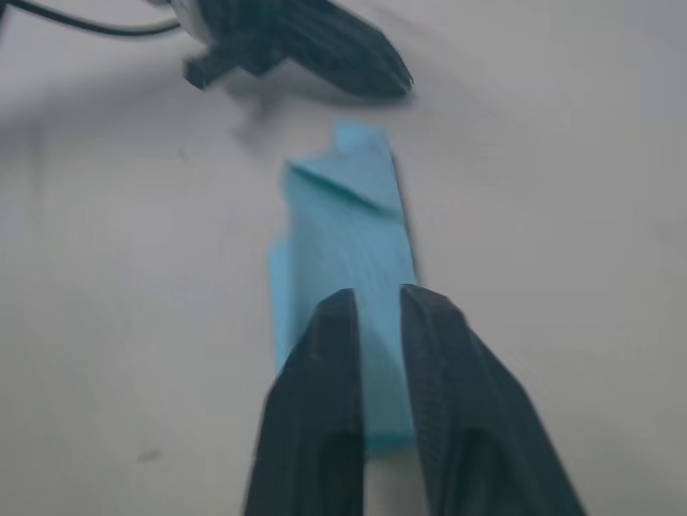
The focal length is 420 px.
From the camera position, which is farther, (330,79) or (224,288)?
(330,79)

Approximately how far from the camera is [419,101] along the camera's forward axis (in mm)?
197

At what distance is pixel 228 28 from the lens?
195 millimetres

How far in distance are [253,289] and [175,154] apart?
95 mm

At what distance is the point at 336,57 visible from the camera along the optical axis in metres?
0.196

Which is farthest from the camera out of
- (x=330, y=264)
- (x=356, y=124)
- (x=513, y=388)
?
(x=356, y=124)

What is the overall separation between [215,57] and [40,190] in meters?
0.104

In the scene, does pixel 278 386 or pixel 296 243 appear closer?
pixel 278 386

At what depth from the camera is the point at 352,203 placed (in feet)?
0.530

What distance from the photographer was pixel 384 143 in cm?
17.8

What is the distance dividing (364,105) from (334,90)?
0.072 ft

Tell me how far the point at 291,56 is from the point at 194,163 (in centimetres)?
7.2

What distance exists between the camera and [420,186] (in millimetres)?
162

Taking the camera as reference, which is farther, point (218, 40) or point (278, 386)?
point (218, 40)

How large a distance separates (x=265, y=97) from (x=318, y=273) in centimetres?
12.2

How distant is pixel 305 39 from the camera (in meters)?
0.196

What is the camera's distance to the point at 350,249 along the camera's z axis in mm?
146

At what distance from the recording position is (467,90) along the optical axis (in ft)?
0.641

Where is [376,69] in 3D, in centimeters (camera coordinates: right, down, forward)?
(1.5, -8.7, 19.6)

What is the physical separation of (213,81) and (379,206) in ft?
0.345

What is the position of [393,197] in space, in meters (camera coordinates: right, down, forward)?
(0.018, -0.021, 0.156)

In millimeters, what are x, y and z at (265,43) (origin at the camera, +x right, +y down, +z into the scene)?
(-38, -102, 202)

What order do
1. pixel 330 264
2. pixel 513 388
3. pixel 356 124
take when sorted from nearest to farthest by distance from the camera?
pixel 513 388 → pixel 330 264 → pixel 356 124
